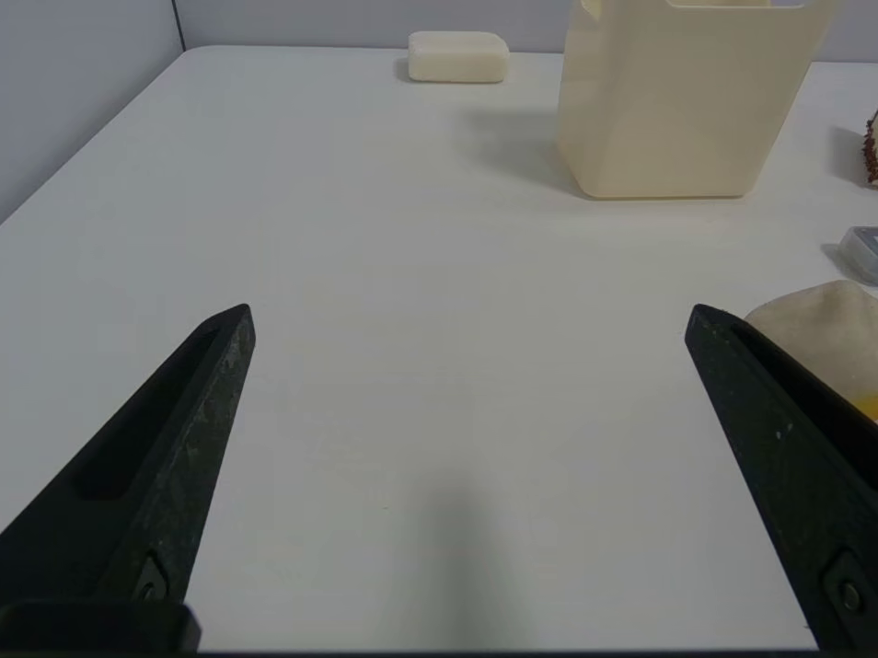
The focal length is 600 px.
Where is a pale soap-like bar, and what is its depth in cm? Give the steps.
Position in the image: (458, 57)
Endpoints: (407, 56), (509, 58)
Apparent size = √((509 − 407)² + (58 − 56)²) = 102 px
Physical size ≈ 8.6 cm
Depth = focal length × physical size ÷ apparent size = 600 × 8.6 ÷ 102 = 50.6 cm
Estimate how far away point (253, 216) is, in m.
0.354
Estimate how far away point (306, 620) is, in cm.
18.4
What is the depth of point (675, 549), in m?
0.200
